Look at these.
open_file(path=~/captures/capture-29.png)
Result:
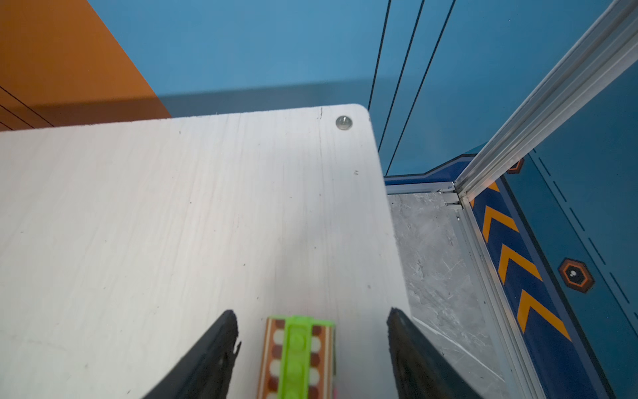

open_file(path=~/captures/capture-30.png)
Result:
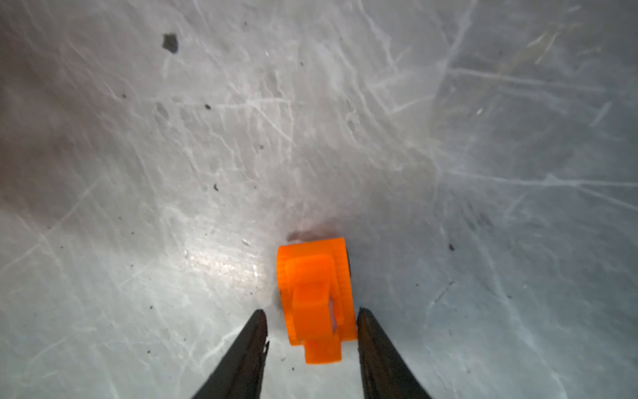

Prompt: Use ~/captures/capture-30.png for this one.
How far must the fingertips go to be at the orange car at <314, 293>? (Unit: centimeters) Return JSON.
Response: {"value_cm": 2.5}

